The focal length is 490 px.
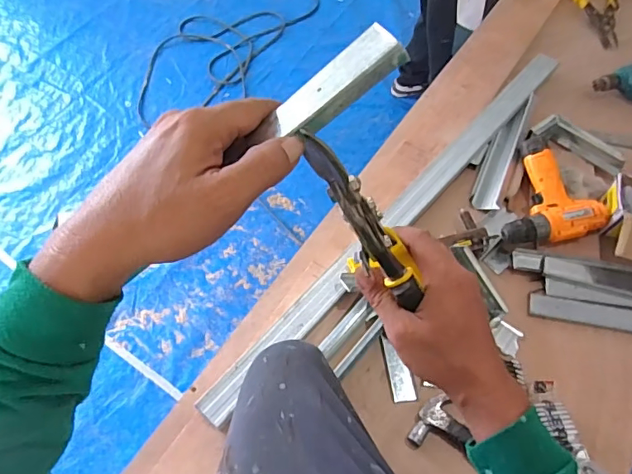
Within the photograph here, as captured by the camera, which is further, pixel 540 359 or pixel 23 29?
pixel 23 29

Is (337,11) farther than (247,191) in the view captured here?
Yes

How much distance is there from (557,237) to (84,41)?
2.199m

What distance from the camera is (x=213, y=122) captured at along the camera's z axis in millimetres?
279

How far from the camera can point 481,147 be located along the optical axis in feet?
3.210

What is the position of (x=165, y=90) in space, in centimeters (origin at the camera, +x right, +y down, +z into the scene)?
(-63.8, -61.7, 208.6)

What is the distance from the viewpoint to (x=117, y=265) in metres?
0.257

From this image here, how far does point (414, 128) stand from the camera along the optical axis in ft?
3.368

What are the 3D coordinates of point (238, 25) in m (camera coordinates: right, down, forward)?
(-0.360, -0.984, 2.300)

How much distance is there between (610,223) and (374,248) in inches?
27.67

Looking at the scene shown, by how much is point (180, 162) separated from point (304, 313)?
557mm

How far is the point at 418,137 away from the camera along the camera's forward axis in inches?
39.68

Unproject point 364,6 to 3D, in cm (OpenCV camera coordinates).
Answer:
(21.7, -103.2, 221.2)

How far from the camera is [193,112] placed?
279 millimetres

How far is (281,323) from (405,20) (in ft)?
5.996

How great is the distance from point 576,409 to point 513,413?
1.679 feet

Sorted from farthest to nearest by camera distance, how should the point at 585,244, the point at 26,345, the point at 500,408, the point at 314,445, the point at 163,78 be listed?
the point at 163,78 → the point at 585,244 → the point at 314,445 → the point at 500,408 → the point at 26,345

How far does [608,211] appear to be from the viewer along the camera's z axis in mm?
858

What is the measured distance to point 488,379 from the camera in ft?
1.177

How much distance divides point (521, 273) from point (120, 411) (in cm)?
118.6

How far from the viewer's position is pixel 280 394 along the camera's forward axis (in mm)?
594

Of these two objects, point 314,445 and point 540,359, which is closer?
point 314,445

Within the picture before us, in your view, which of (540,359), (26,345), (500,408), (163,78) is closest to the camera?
(26,345)
